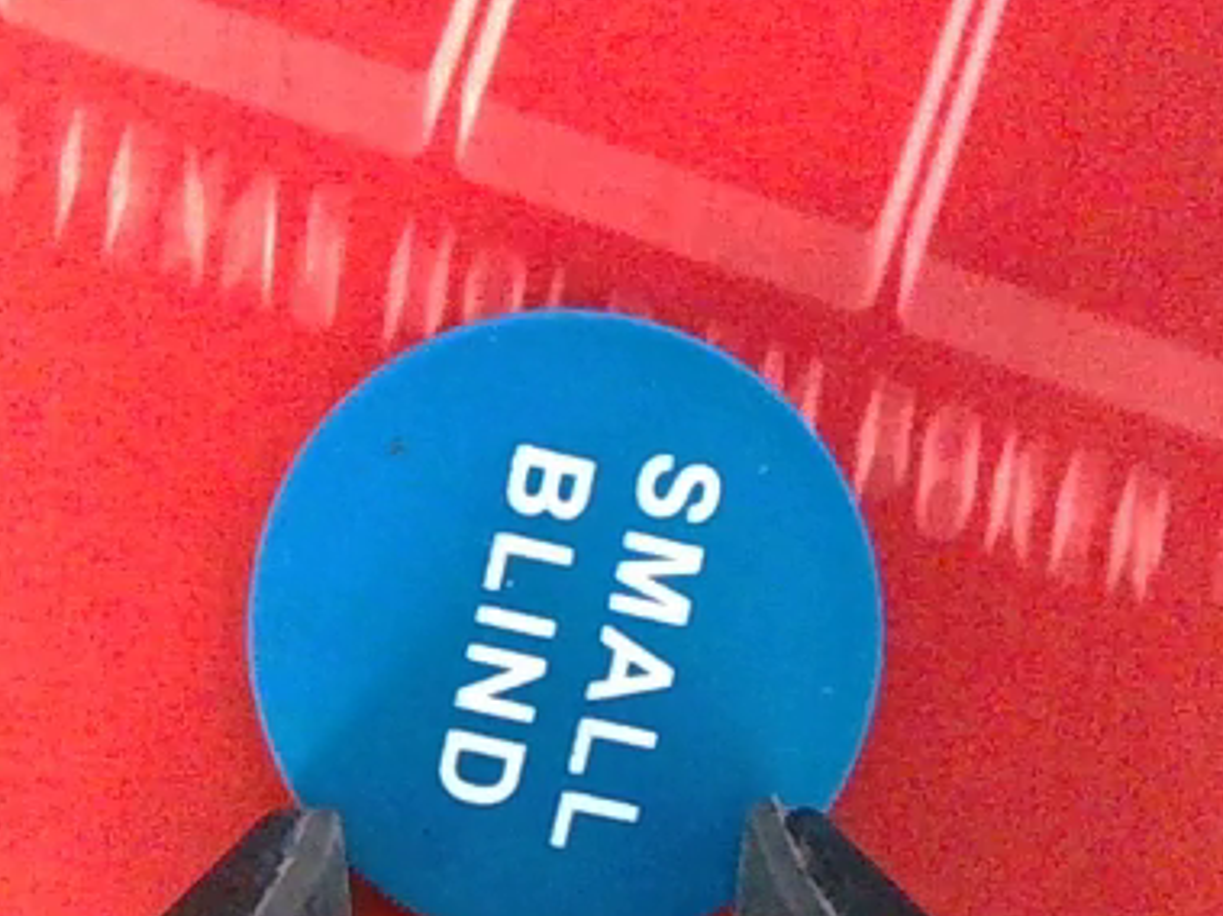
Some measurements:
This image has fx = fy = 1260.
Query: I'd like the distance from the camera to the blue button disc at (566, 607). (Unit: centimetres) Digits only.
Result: 9.0
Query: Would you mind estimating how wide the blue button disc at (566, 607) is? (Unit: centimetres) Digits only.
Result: 4.5
